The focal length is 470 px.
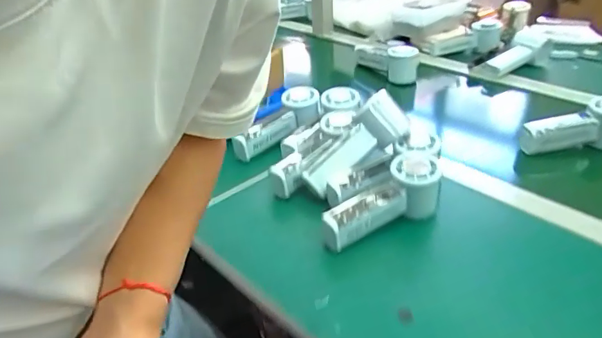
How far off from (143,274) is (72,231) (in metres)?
0.104

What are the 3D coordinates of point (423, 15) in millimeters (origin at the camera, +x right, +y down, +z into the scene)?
(269, -338, 1031)

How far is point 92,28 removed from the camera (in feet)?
0.673

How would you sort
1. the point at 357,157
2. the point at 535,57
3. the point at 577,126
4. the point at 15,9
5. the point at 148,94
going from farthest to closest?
the point at 535,57 → the point at 577,126 → the point at 357,157 → the point at 148,94 → the point at 15,9

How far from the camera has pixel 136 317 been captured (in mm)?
310

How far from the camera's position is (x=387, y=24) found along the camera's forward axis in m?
1.057

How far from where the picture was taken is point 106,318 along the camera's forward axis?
311mm

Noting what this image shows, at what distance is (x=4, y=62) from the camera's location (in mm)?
178

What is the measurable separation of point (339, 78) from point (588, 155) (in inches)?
24.36

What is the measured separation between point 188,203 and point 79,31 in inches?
7.93

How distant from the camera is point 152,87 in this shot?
0.245m

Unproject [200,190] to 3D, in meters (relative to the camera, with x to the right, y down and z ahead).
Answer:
(-0.083, 0.018, 0.392)

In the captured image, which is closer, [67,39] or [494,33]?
[67,39]

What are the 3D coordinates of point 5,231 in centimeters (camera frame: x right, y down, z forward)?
(-12.7, 2.7, 20.3)

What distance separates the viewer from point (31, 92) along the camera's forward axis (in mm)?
190

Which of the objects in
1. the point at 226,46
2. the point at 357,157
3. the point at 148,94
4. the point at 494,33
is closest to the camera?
the point at 148,94

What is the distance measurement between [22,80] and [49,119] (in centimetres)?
2.1

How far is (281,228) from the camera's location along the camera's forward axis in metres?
0.585

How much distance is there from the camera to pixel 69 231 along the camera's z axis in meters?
0.238

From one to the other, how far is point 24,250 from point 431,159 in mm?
433

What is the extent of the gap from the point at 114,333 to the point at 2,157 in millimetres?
155

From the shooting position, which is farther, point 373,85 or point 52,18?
point 373,85

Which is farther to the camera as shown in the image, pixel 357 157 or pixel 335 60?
pixel 335 60
